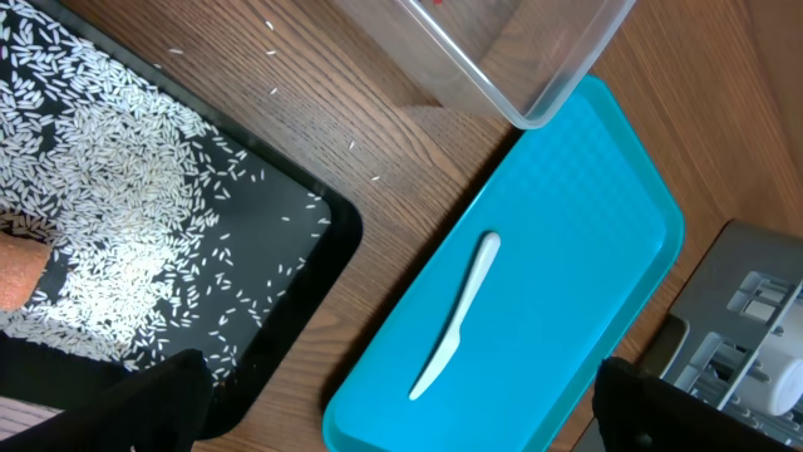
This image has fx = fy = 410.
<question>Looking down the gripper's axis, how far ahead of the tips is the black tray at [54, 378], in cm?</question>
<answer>about 10.1 cm</answer>
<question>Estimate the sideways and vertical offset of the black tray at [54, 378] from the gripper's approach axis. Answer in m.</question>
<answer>0.202 m to the left, then 0.110 m down</answer>
